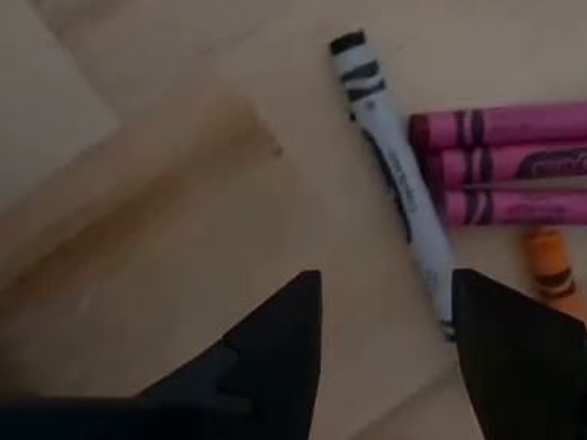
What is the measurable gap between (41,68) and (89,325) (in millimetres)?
57

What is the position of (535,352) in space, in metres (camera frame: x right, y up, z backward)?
(0.033, -0.018, -0.066)

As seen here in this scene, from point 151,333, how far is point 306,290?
1.92 inches

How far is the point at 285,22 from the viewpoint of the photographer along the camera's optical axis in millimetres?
111

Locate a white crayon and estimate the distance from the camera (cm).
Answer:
[394, 163], 11.3 cm

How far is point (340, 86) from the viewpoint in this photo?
0.113 metres

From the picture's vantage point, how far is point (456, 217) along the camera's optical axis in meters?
0.113

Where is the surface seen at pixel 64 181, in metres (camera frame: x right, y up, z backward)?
(-0.050, 0.009, -0.117)

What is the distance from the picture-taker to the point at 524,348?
0.225ft

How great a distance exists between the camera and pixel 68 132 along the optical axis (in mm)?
115

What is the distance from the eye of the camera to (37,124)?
0.115 meters

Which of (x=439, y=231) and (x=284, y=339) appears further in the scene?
(x=439, y=231)

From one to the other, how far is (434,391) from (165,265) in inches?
2.83

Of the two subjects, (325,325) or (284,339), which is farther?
(325,325)

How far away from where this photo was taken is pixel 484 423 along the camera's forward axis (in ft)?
0.275

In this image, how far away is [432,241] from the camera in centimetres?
11.7

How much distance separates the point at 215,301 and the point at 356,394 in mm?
41
